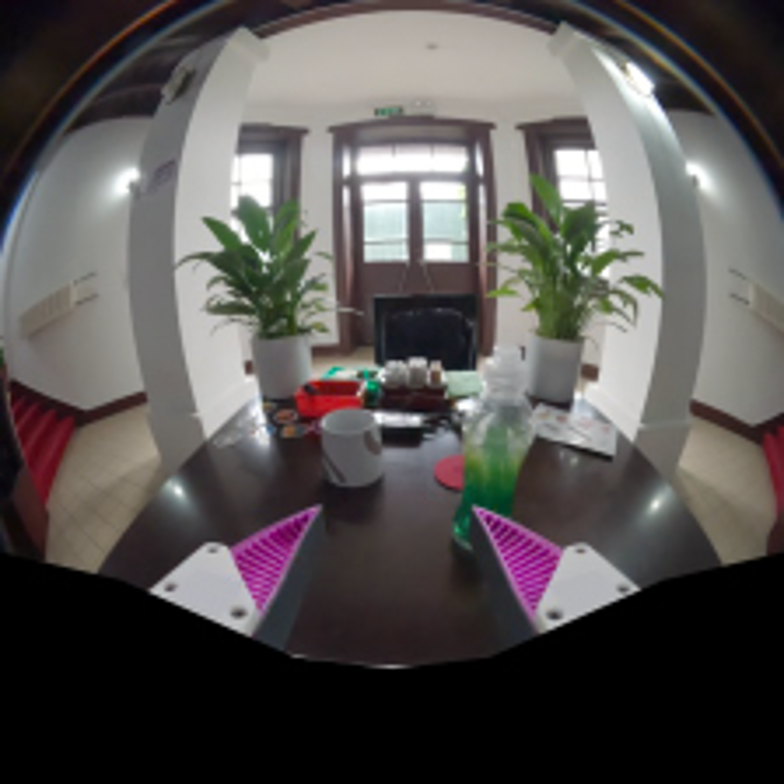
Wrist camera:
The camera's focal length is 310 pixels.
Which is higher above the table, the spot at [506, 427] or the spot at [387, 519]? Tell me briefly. It's the spot at [506, 427].
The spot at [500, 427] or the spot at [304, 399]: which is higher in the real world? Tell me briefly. The spot at [500, 427] is higher.
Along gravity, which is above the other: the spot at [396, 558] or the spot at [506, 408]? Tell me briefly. The spot at [506, 408] is higher.
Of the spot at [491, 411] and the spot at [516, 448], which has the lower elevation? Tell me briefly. The spot at [516, 448] is lower.
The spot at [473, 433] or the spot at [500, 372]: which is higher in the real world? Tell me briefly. The spot at [500, 372] is higher.
